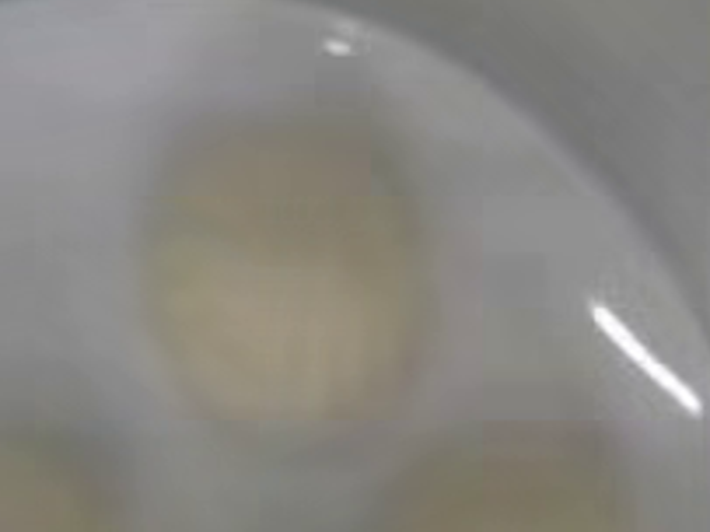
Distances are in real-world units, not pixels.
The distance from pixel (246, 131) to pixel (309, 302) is 0.05m.
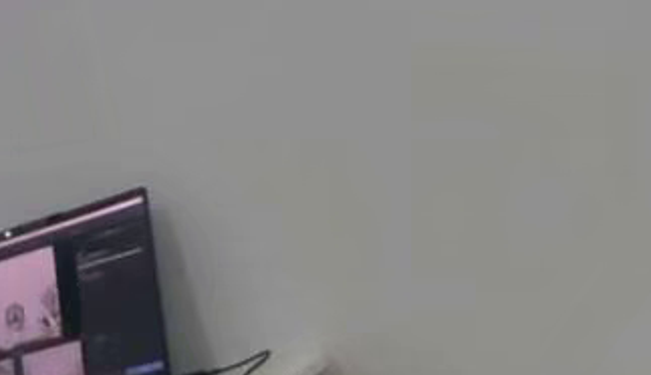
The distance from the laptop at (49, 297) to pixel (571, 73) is 0.72m.
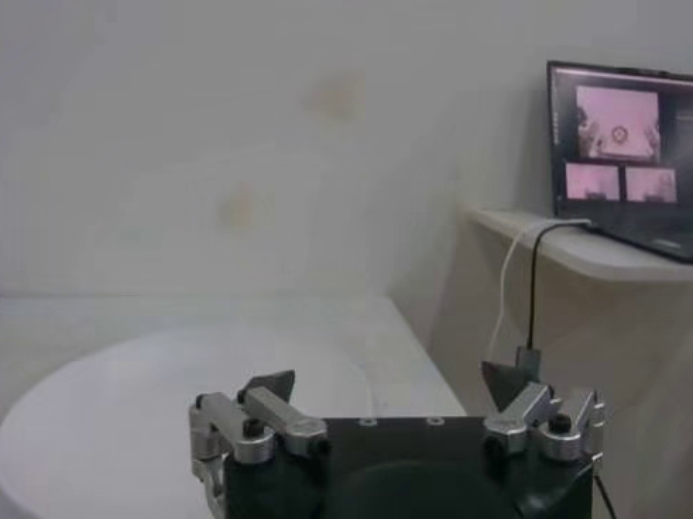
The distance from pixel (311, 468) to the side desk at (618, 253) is 0.49m.
